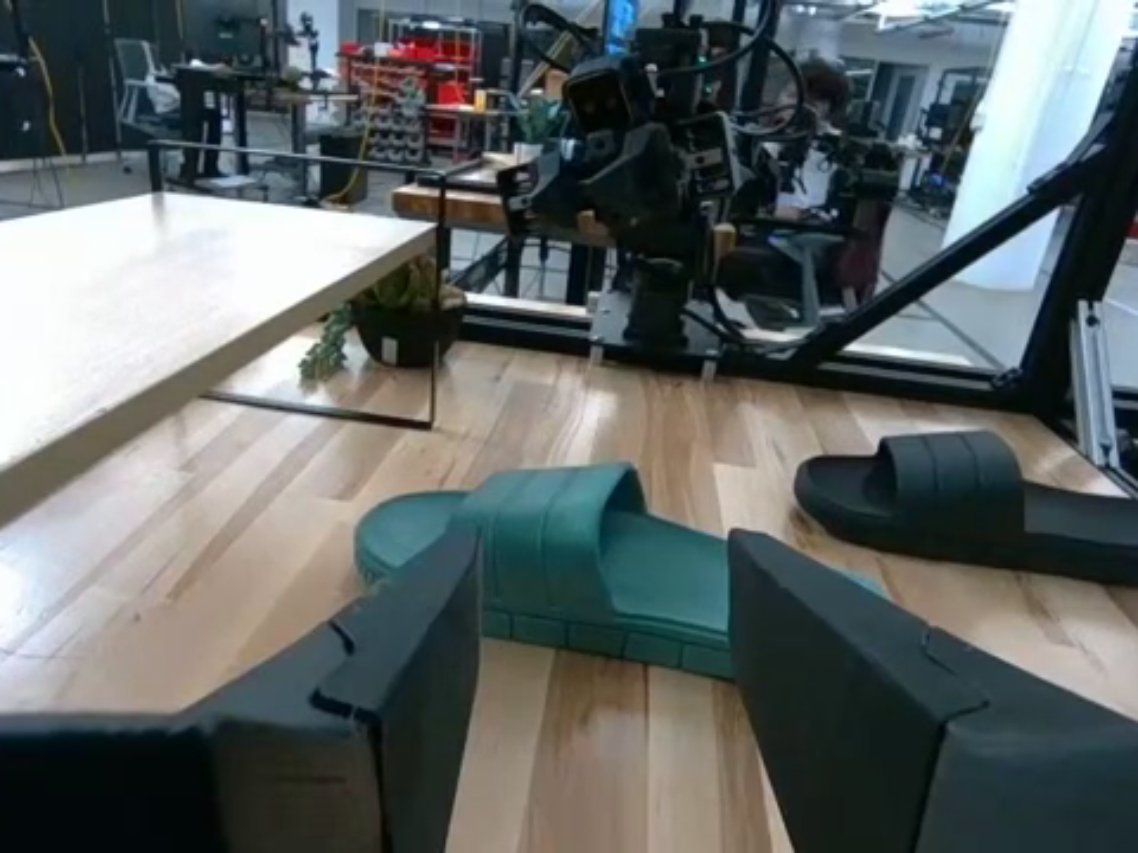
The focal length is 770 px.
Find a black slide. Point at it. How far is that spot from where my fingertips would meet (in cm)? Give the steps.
Where the fingertips would meet: pixel (617, 567), depth ≈ 11.0 cm
Black slide: pixel (937, 501), depth ≈ 45.8 cm
Ahead = object depth − fingertip depth = 45.8 − 11.0 = 34.8 cm
Right of the fingertips ≈ 22.5 cm
Down from the fingertips ≈ 2.2 cm
Straight-line distance = √(ahead² + right² + down²) = √(34.8² + 22.5² + 2.2²) = 41.5 cm
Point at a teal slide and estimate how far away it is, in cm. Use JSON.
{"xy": [605, 581], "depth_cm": 35.2}
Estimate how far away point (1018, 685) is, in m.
0.063
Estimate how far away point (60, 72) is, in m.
4.225
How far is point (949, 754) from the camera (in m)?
0.057
